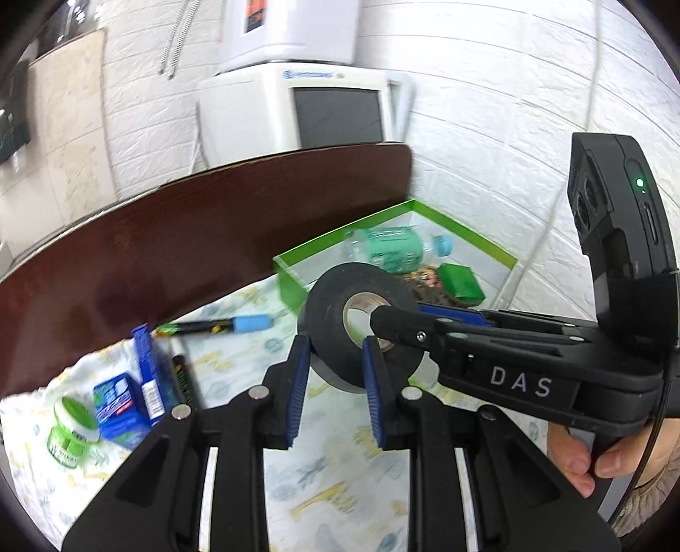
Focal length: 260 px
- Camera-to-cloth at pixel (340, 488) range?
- 16.7 cm
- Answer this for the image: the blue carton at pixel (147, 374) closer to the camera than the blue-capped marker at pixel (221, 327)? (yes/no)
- yes
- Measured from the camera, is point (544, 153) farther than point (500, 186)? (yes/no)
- no
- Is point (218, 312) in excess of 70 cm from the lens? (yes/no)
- no
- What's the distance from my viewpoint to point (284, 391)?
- 8.0 cm
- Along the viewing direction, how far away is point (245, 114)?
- 30.2 cm
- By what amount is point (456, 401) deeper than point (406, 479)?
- 5.9 cm
